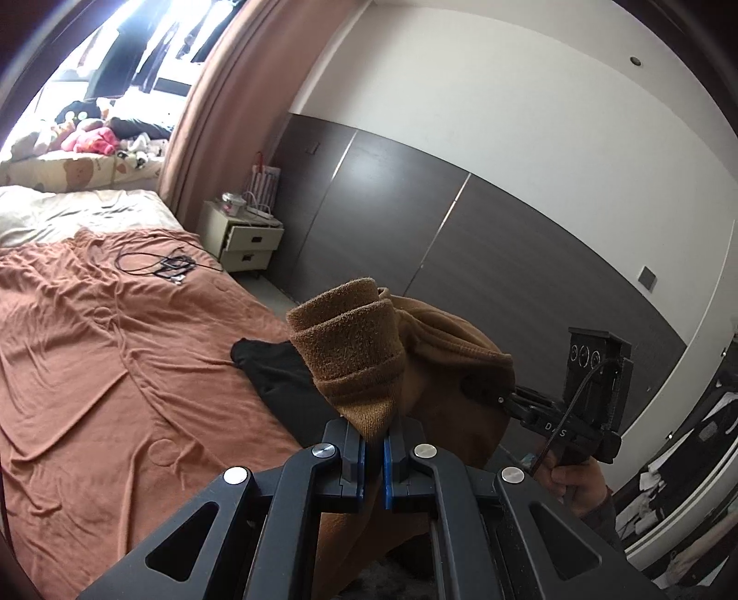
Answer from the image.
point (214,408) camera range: 430 mm
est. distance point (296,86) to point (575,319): 2143 mm
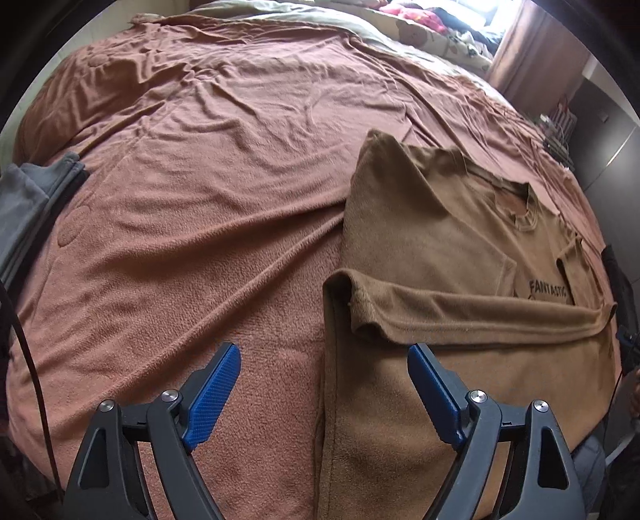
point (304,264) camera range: 173 mm
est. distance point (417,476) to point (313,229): 190 mm
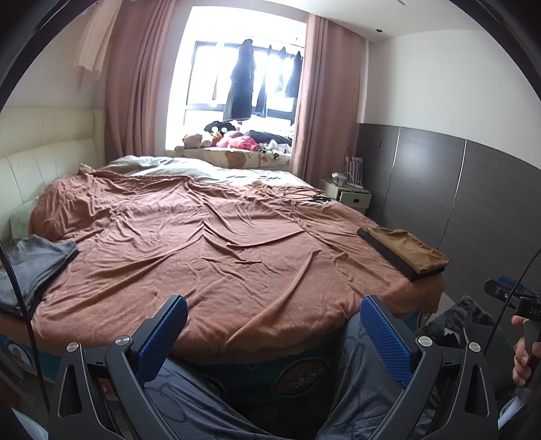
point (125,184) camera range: 968 mm
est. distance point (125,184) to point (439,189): 2151 mm
